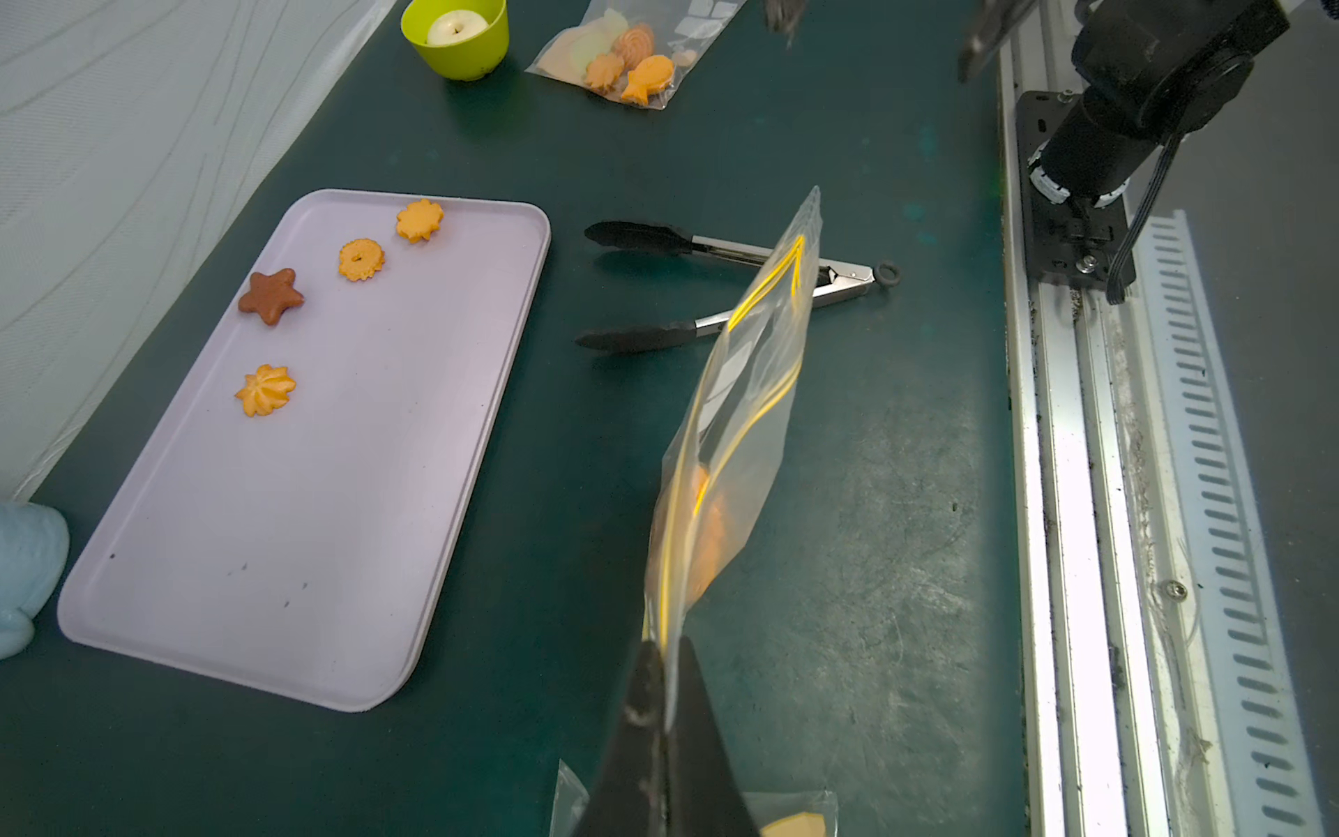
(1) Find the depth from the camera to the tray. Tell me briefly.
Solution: Maybe 13.1 in.
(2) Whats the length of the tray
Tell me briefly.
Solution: Looks like 15.3 in.
